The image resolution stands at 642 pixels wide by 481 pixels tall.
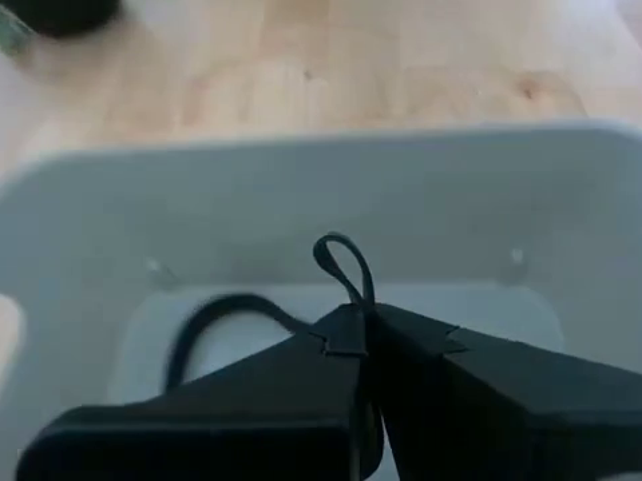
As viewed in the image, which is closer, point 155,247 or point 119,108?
point 155,247

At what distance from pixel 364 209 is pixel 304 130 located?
0.384 ft

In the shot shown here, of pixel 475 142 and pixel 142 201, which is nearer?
pixel 475 142

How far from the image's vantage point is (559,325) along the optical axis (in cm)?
16.2

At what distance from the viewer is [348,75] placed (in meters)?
0.272

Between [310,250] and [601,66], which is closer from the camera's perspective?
[310,250]

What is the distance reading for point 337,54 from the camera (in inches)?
11.24

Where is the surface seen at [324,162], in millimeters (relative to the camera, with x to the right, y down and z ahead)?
(1, -24, 131)

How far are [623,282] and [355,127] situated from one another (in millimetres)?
156

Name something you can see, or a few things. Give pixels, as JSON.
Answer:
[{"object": "dark rubber band", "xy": [344, 265]}]

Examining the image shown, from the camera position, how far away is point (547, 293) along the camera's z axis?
163mm

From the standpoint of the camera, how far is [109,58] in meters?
0.313

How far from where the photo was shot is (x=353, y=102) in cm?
25.7

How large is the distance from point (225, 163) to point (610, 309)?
0.422 feet

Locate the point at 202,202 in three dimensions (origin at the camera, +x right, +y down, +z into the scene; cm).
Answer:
(-3.9, -1.3, 14.4)

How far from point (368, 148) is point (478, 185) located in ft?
0.123

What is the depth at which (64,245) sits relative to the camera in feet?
0.465

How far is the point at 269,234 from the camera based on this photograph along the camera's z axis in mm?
156
